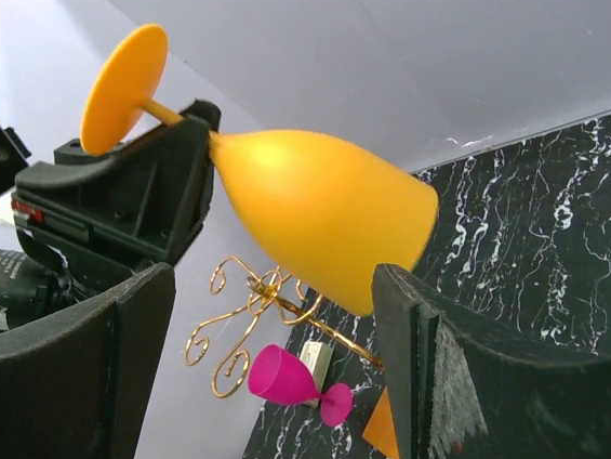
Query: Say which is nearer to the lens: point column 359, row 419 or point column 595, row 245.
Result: point column 595, row 245
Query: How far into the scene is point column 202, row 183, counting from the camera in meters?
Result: 0.232 meters
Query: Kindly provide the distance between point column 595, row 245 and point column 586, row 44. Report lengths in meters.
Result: 0.291 meters
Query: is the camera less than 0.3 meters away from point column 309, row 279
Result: yes
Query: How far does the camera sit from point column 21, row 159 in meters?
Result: 0.267 meters
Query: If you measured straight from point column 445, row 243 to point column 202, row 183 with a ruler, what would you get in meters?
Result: 0.614 meters
